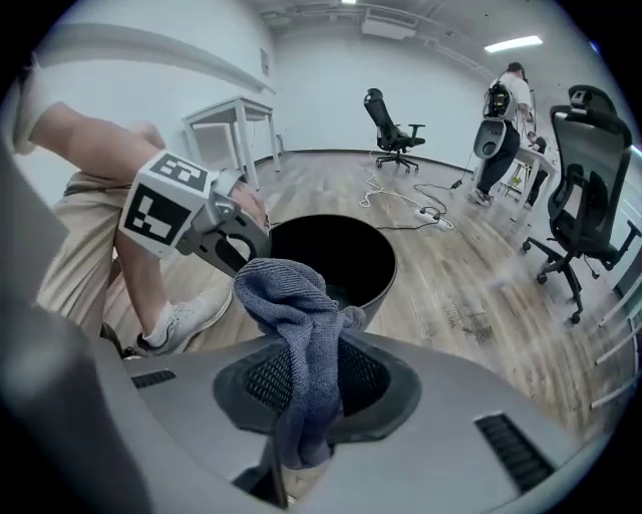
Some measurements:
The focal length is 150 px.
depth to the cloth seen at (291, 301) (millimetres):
93
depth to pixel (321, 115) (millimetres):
2583
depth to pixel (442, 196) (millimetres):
1148
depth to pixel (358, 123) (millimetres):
2621
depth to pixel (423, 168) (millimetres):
2151
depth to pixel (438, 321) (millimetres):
360
